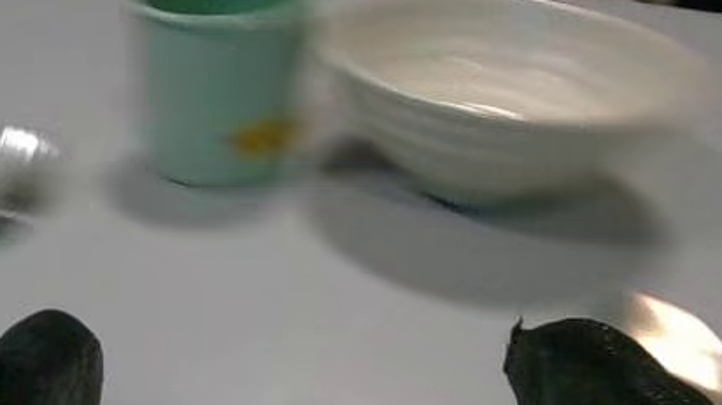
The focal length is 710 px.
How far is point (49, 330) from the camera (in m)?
0.089
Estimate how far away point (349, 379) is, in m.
0.244
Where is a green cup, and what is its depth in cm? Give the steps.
Position in the image: (218, 72)
Opposite edges: (142, 78), (297, 78)
Size in the image = 297 - 142 = 155 px
True size ~ 6.8 cm
Distance = focal length * true size / size in the image = 710 * 6.8 / 155 = 31.1 cm
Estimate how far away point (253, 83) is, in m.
0.304
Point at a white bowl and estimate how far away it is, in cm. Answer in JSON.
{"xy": [509, 90], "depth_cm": 37.1}
